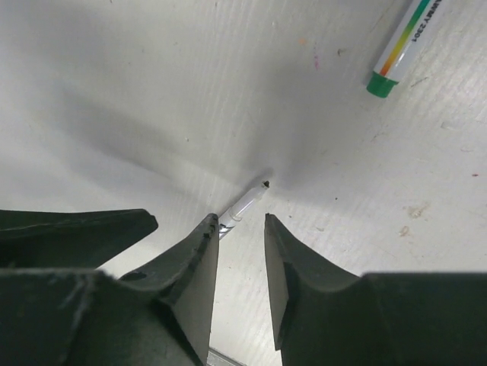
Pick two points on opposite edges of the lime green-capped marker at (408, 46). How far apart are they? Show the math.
Physical span ≈ 1.1 cm
Edges: (393, 37), (419, 52)
Span in pixels = √((419 − 393)² + (52 − 37)²) = 30 px
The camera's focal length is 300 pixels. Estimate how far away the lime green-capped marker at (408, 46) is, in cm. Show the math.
Distance from the camera = focal length × physical span / span in pixels = 300 × 1.1 / 30 = 11.0 cm
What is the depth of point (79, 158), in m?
0.204
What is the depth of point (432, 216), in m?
0.138
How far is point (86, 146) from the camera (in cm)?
19.6
